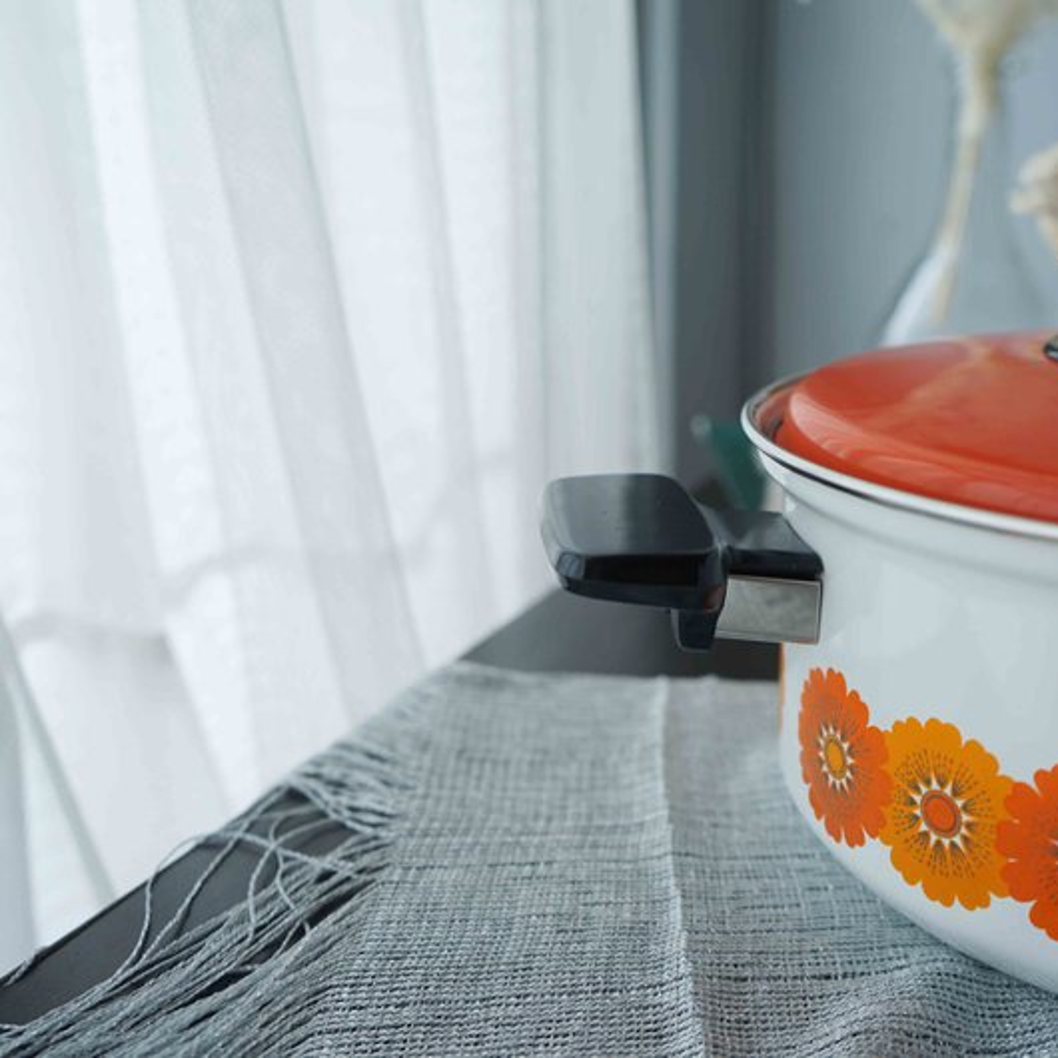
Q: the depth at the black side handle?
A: About 401 mm
